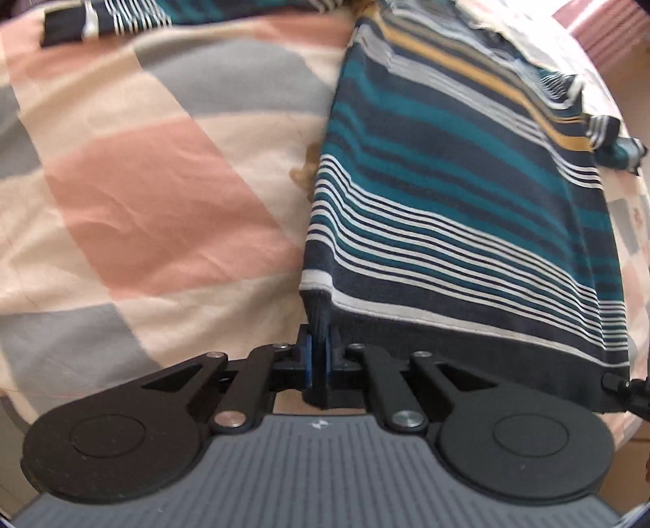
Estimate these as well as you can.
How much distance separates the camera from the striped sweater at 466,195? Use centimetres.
20.5 centimetres
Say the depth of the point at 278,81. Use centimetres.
19.4 centimetres
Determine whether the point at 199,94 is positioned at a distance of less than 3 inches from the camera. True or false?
false
